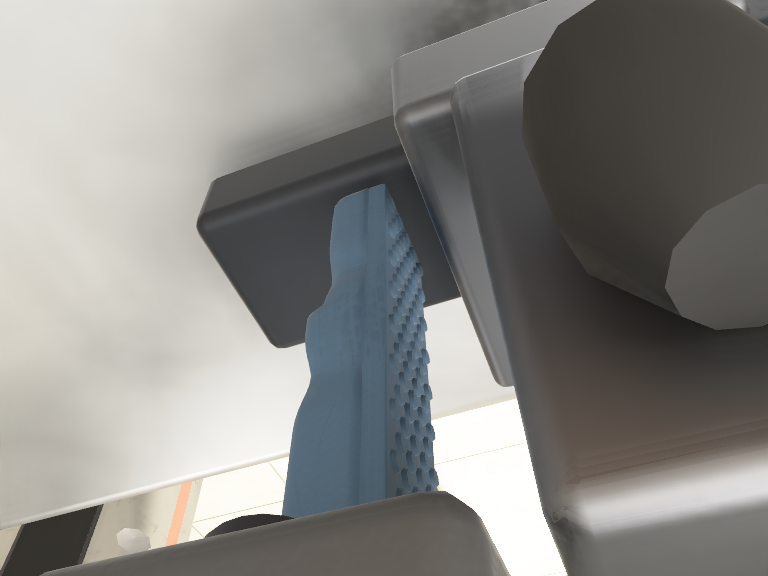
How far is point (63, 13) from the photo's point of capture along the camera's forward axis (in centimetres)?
14.2

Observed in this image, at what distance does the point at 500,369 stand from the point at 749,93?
10.4 centimetres

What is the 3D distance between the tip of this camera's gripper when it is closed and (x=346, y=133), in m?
0.035

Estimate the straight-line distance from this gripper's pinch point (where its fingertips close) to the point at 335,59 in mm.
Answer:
43

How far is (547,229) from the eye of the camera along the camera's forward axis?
65 millimetres

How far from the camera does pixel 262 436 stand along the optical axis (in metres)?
0.229

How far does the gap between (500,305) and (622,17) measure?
0.085ft

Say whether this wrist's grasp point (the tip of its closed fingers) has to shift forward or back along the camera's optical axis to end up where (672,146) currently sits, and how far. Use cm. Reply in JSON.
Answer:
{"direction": "back", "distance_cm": 9.3}

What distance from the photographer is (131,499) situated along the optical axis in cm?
75.5

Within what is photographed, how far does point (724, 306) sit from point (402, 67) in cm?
8.8

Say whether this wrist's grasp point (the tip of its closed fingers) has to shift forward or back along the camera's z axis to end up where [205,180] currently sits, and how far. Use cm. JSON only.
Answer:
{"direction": "forward", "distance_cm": 3.1}

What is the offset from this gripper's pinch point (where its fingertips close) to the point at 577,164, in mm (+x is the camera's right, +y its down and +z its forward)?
(9, 4, -88)

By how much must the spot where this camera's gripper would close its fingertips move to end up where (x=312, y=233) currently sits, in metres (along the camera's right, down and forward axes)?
(-0.021, 0.001, 0.017)

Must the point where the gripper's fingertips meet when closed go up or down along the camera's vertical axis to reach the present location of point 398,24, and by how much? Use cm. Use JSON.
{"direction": "up", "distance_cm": 4.4}

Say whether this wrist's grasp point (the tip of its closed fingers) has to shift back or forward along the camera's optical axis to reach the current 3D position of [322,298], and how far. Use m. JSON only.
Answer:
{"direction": "forward", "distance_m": 0.029}

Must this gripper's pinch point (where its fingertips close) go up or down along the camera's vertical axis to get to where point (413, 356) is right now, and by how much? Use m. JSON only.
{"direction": "down", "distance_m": 0.024}

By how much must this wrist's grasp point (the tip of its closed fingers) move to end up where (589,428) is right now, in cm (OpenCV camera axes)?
(1.0, 2.3, -9.0)

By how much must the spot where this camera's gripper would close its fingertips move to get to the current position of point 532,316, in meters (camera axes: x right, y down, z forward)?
(0.008, 0.016, -0.079)

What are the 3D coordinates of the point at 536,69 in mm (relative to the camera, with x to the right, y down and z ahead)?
(14, -20, 60)

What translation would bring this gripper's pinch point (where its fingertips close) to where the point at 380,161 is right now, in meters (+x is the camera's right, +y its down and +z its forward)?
(-0.005, -0.014, 0.008)
